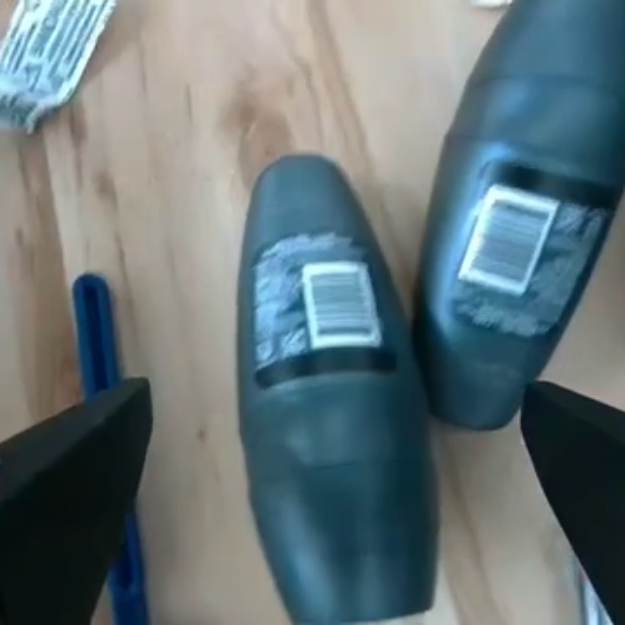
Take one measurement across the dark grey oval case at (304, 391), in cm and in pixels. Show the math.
True size ≈ 4.3 cm
Endpoints: (237, 399), (420, 378)
Size in pixels = √((420 − 237)² + (399 − 378)²) = 184 px
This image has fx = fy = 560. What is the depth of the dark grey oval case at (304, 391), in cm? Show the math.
Depth = focal length × true size / size in pixels = 560 × 4.3 / 184 = 13.1 cm
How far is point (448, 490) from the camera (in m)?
0.15
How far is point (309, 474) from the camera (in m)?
0.12
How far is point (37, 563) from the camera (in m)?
0.07
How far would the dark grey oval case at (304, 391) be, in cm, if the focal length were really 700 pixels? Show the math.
Depth = focal length × true size / size in pixels = 700 × 4.3 / 184 = 16.4 cm
